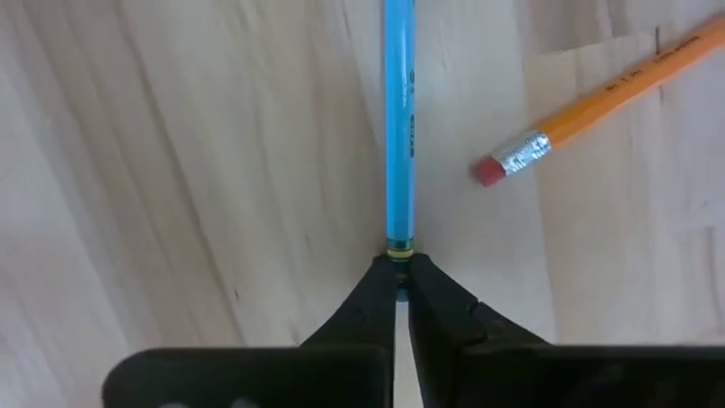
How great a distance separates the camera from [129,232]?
0.085 metres

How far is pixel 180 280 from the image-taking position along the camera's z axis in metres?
0.088

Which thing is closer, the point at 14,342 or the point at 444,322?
the point at 444,322

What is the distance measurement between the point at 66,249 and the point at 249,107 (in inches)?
2.22

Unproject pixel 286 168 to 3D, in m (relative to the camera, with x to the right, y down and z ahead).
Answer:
(-0.017, -0.008, 0.078)

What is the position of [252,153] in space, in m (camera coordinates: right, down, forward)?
(-0.025, -0.011, 0.080)

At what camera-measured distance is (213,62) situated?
0.248 ft

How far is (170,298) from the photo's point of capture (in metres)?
0.089

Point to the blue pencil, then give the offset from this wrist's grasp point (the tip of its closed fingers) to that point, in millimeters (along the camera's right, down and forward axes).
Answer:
(398,125), offset (-4, -35, -33)

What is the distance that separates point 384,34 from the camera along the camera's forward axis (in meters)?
0.073

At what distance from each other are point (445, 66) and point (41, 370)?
0.124 m

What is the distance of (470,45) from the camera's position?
72 millimetres

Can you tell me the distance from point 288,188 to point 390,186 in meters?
0.022

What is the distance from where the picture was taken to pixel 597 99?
7.5cm

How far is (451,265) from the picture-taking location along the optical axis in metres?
0.086

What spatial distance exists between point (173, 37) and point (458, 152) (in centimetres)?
6.3
